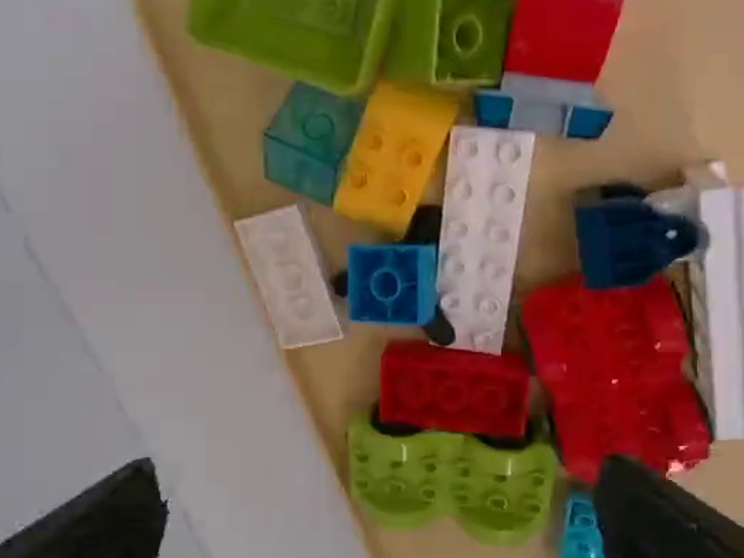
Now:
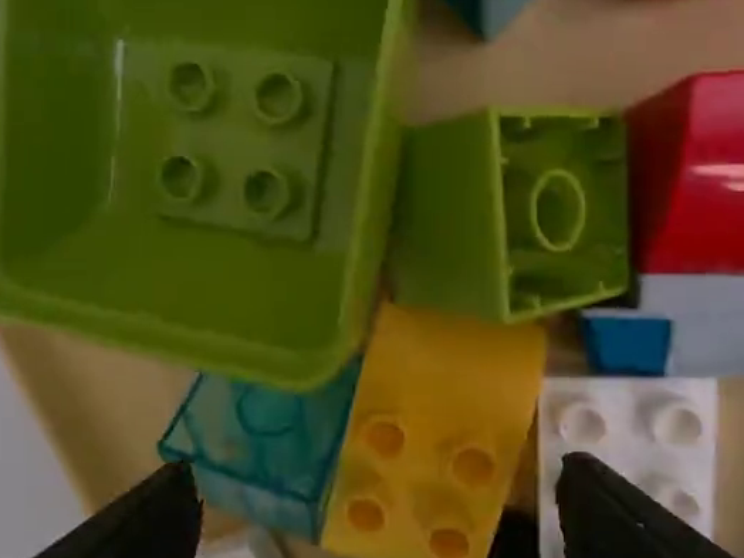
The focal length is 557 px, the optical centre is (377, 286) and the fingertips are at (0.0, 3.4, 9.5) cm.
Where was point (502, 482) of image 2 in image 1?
[426, 167]
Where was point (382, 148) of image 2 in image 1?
out of view
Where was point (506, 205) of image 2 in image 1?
[440, 25]
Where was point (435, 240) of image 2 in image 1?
[408, 44]
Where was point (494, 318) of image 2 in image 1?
[428, 83]
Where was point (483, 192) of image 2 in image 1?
[430, 17]
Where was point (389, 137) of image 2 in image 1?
out of view
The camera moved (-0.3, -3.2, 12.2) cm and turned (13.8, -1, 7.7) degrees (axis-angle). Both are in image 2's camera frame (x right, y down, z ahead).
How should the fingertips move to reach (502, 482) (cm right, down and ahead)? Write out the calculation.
Match in image 1: (426, 167)
Lens distortion: small
Without the rotation = (426, 167) rotated by (-13.8, 1, -7.7) degrees = (427, 296)
Parallax in y = 296 - 482 = -186 px
Pixels from centre = 296 - 286 = 10 px
Depth = (focal length * move down - pixels from centre * move ahead) / parallax = (557 * (-3.2) - 10 * 12.2) / (-186) = (-1782.4 - 122) / (-186) = -1904.4 / (-186) = 10.2 cm
Right of the camera = (x - centre x) * depth / focal length = (502 - 377) * 10.2 / 557 = 2.3 cm
Down from the camera = (y - centre y) * depth / focal length = (482 - 286) * 10.2 / 557 = 3.6 cm
From the fingertips = (right, down, depth) - fingertips = (2.3, 3.6, 10.2) - (0.0, 3.4, 9.5) = (2.3, 0.2, 0.7) cm
Between the fingers? maybe
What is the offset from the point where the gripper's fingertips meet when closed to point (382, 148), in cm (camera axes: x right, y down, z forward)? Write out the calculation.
Match in image 1: out of view, so can't triangulate
Depth by eye: about 7.6 cm
Right of the camera = (x - centre x) * depth / focal length = (382 - 377) * 7.6 / 557 = 0.1 cm
Down from the camera = (y - centre y) * depth / focal length = (148 - 286) * 7.6 / 557 = -1.9 cm
From the fingertips = (right, down, depth) - fingertips = (0.1, -1.9, 7.6) - (0.0, 3.4, 9.5) = (0.1, -5.3, -1.9) cm
Between the fingers? no
